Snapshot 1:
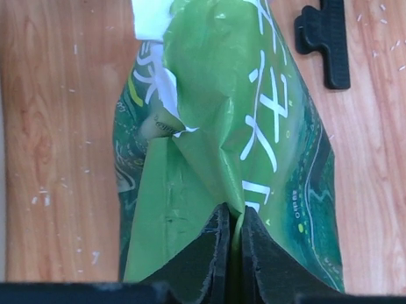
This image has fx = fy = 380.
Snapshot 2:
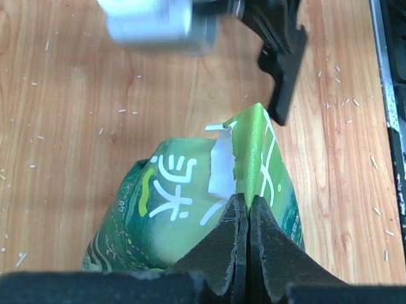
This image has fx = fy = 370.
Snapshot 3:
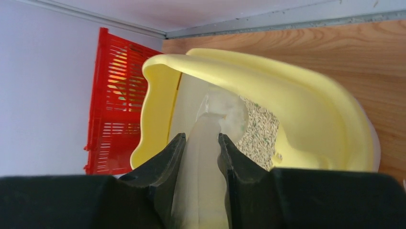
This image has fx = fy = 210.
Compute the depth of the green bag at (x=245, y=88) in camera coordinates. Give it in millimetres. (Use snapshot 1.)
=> ~132 millimetres.
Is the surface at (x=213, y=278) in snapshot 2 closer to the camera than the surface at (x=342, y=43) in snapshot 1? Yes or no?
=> Yes.
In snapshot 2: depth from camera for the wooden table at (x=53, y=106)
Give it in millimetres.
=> ~334 millimetres.
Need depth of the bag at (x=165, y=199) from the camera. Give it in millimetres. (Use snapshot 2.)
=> ~176 millimetres.
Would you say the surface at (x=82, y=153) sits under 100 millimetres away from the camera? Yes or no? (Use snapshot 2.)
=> No.
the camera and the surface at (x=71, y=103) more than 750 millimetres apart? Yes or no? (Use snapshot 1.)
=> No.
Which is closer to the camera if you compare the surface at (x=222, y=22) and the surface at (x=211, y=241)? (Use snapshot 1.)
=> The surface at (x=211, y=241).
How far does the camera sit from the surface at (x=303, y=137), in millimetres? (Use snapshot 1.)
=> ~186 millimetres.
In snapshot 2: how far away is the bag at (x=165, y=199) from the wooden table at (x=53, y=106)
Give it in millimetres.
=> ~201 millimetres.
